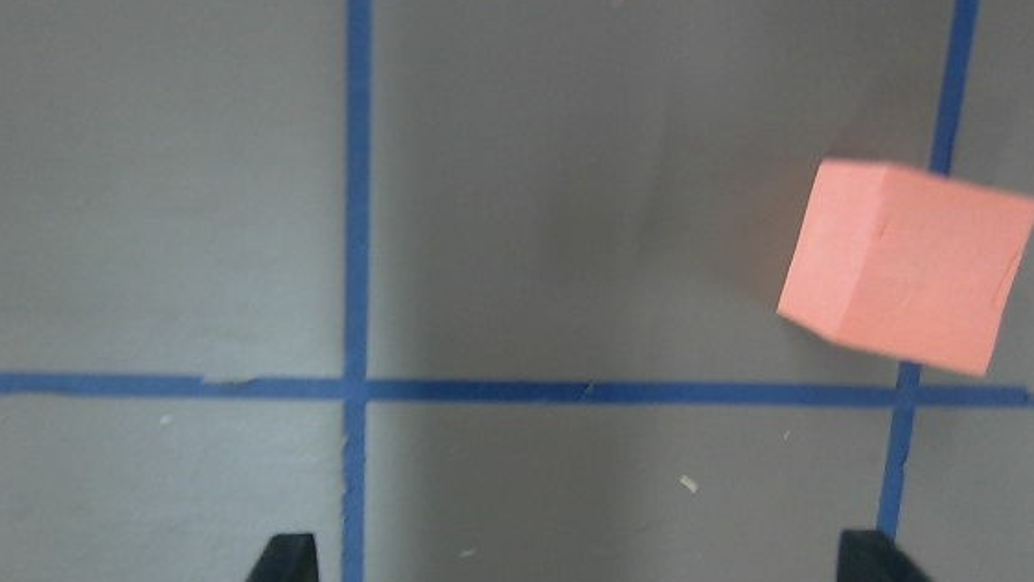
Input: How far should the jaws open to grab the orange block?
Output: approx. 7.9 centimetres
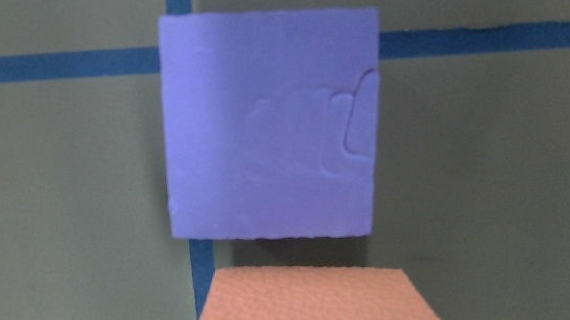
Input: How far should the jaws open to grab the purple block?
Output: approx. 5.8 centimetres
